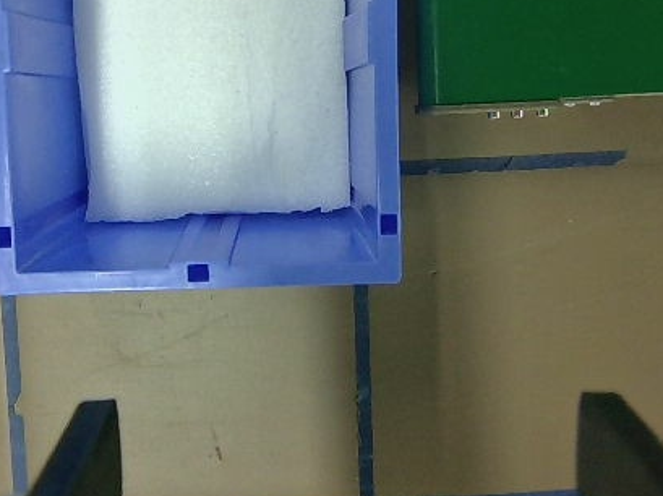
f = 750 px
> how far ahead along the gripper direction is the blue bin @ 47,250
approximately 0.245 metres
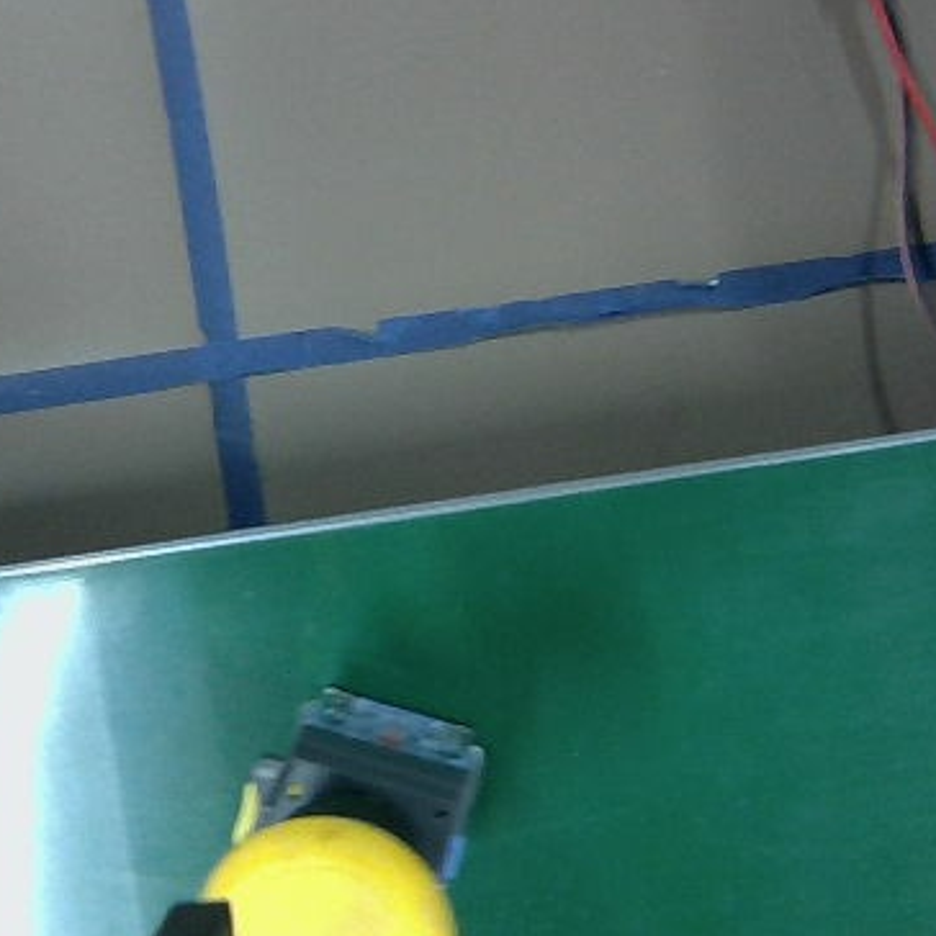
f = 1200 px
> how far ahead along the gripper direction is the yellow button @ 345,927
approximately 0.036 metres
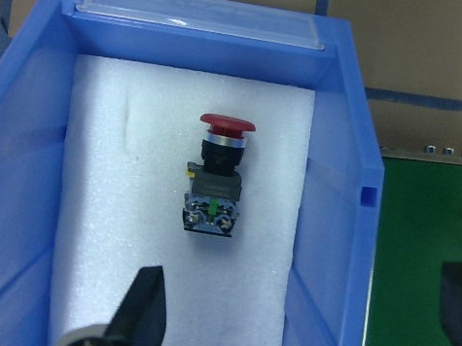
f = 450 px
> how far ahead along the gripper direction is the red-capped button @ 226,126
approximately 0.138 metres
